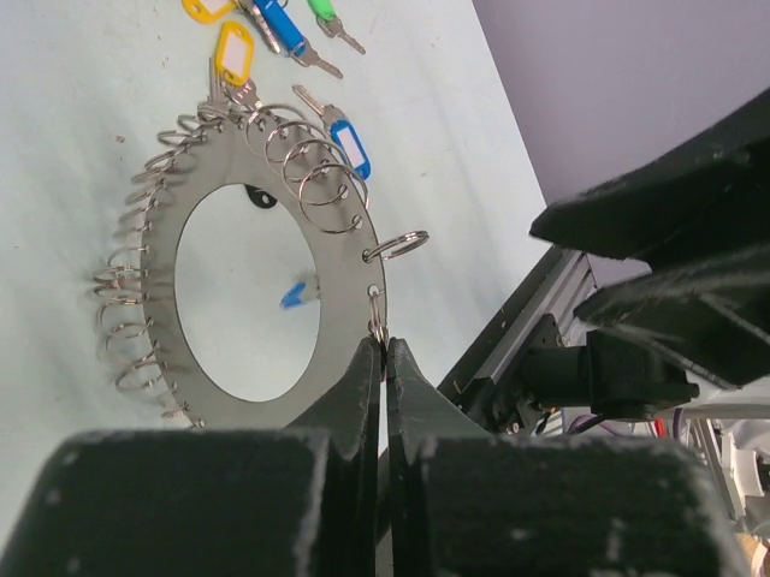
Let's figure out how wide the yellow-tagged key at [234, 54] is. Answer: 0.9 inches or so.
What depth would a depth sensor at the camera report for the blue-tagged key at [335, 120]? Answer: About 14.1 inches from the camera.
